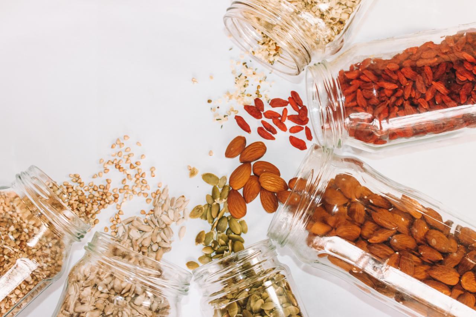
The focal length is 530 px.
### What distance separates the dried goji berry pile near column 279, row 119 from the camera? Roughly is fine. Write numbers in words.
Forty-two centimetres

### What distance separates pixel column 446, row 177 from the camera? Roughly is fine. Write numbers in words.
Forty-two centimetres

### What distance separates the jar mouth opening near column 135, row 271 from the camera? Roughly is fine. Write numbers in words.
Thirty-five centimetres

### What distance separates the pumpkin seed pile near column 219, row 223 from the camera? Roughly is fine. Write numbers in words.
Forty-two centimetres

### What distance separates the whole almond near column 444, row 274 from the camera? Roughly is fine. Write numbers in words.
Thirty-three centimetres

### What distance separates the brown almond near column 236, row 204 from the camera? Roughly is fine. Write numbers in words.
Forty-one centimetres

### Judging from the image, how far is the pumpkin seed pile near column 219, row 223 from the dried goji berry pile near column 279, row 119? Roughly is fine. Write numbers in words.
Nine centimetres

